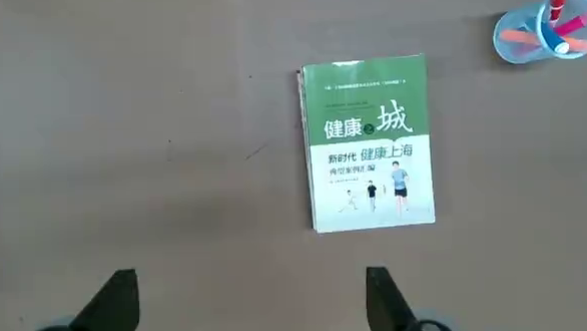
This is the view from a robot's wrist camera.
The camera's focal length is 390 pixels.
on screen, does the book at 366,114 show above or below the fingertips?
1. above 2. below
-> 1. above
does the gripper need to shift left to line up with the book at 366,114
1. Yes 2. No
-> 2. No
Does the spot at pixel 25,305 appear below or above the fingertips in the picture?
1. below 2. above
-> 1. below
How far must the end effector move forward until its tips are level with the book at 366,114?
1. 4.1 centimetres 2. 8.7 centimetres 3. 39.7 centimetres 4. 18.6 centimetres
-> 3. 39.7 centimetres
